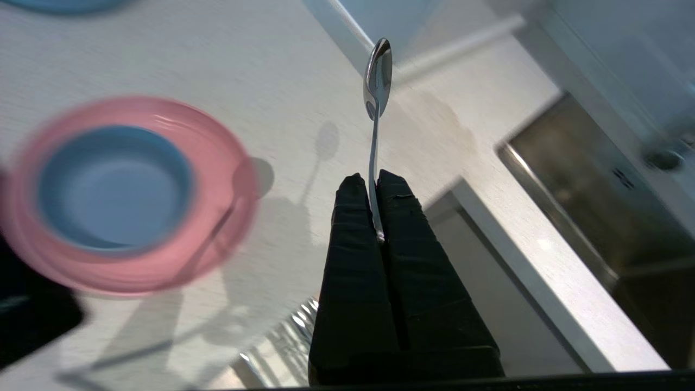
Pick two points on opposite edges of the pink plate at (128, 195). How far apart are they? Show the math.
True size ≈ 19.4 cm
Endpoints: (108, 99), (150, 293)
Apparent size = √((150 - 108)² + (293 - 99)²) = 198 px
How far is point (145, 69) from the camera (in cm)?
39.0
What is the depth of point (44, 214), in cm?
28.5
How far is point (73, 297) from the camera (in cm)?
28.8
